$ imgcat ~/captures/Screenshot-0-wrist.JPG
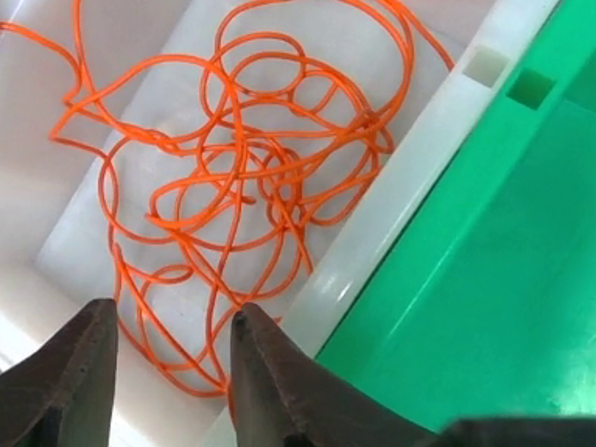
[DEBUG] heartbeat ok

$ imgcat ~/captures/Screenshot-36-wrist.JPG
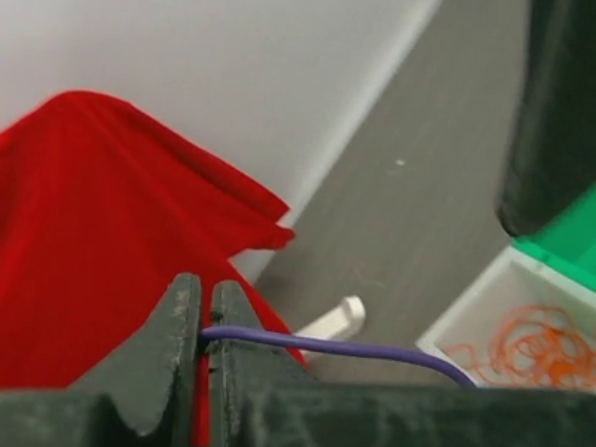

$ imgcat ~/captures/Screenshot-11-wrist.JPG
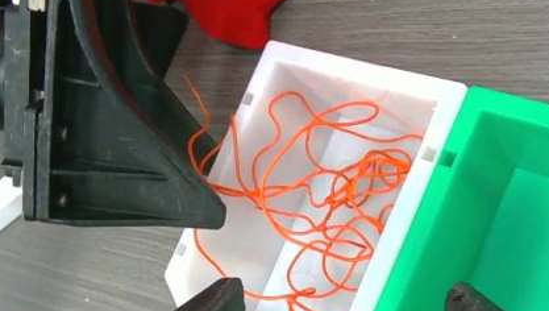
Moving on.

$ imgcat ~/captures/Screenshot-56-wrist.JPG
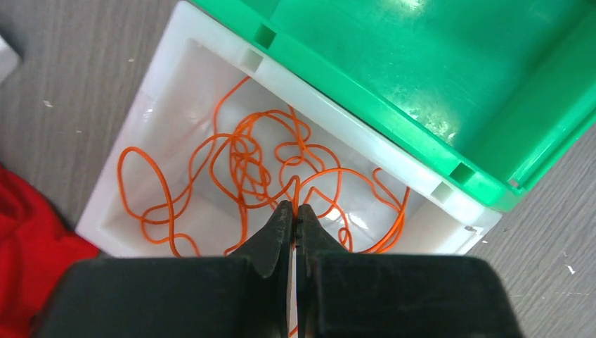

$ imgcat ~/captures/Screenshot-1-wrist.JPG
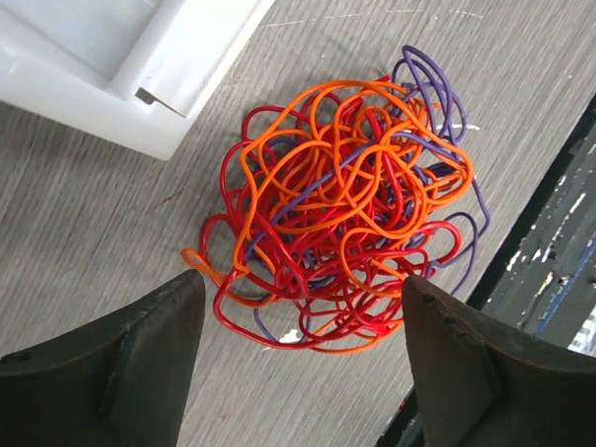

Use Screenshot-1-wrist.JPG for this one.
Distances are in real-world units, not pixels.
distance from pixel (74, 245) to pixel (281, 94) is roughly 4.0in
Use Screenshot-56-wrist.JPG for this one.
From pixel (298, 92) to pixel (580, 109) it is 5.0in.
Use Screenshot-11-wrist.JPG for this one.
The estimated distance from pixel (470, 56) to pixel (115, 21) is 8.1in.
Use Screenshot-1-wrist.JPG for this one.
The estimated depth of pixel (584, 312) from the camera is 11.8in.
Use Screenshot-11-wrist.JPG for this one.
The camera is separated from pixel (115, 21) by 13.5in.
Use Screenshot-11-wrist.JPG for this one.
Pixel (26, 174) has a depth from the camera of 10.0in.
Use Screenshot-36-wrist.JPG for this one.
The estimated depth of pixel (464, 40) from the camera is 36.1in.
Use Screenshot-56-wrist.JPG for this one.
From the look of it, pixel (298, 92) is 4.5in from the camera.
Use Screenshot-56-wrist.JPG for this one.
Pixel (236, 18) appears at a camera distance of 4.3in.
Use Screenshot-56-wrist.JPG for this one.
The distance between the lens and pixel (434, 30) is 6.7in.
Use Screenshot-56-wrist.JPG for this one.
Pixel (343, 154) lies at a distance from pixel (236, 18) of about 4.2in.
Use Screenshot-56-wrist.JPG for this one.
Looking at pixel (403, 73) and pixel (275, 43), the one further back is pixel (403, 73).
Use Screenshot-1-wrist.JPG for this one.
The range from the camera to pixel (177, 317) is 4.7in.
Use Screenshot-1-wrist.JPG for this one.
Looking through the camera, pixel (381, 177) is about 6.5in away.
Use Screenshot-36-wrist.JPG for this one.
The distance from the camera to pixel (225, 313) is 4.6in.
